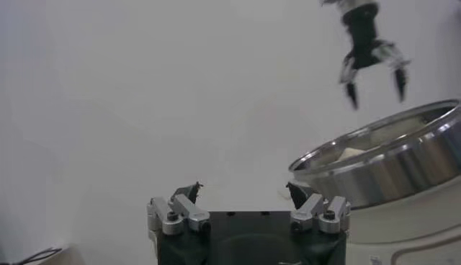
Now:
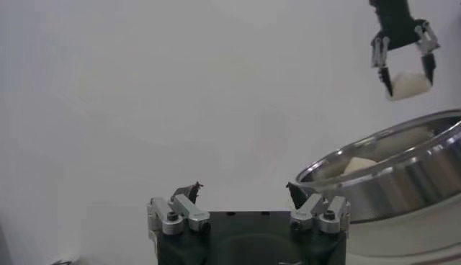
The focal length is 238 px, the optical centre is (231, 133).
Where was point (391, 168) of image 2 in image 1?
[382, 156]
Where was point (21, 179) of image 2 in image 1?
[10, 166]
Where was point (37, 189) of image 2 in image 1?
[27, 176]
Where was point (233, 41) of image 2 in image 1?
[229, 30]
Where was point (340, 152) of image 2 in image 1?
[334, 143]
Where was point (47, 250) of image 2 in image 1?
[37, 237]
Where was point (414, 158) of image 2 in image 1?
[405, 146]
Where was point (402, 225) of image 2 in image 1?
[391, 211]
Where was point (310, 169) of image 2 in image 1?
[303, 159]
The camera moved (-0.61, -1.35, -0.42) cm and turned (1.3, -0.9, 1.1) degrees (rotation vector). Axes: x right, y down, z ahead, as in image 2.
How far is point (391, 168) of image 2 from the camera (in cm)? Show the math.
Same point in image 1: (382, 156)
Lens distortion: small
Corrected for the turn = (382, 156) rotated by (-1.3, 0.9, -1.1) degrees = (388, 159)
Shift in y = 159 - 168 = -9 px, too small to triangulate
Depth by eye ≈ 30.5 cm
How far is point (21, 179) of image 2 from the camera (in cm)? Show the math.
Same point in image 1: (10, 166)
Lens distortion: small
Corrected for the turn = (10, 166) rotated by (-1.3, 0.9, -1.1) degrees = (17, 175)
Shift in x = 17 - 21 = -4 px, too small to triangulate
Depth by eye ≈ 65.3 cm
